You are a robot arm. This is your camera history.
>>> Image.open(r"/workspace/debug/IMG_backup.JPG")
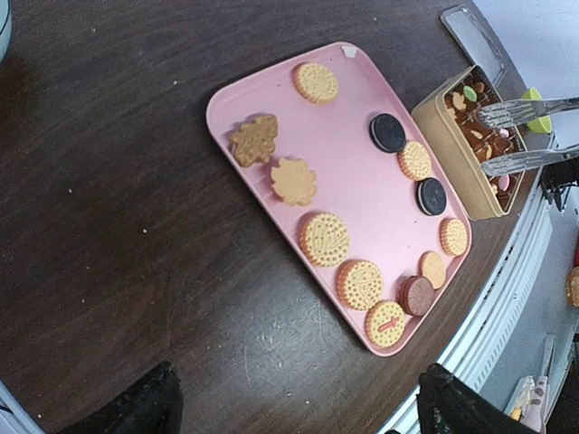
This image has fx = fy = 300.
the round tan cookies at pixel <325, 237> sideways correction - right by 2.1 cm
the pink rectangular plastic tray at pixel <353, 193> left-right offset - right by 5.2 cm
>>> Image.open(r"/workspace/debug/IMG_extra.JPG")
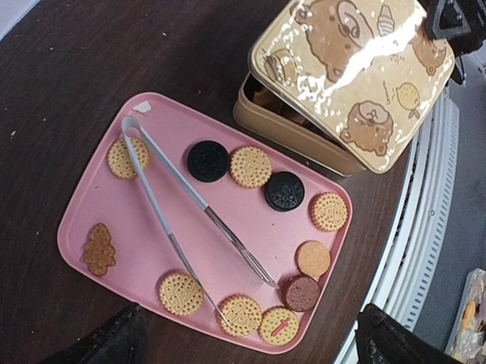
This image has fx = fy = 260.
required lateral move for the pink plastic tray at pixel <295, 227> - right
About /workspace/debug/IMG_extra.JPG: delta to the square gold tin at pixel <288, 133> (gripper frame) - right by 3.9 cm, up by 3.1 cm, forward by 21.2 cm
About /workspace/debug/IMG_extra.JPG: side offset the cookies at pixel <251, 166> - left by 0.1 cm
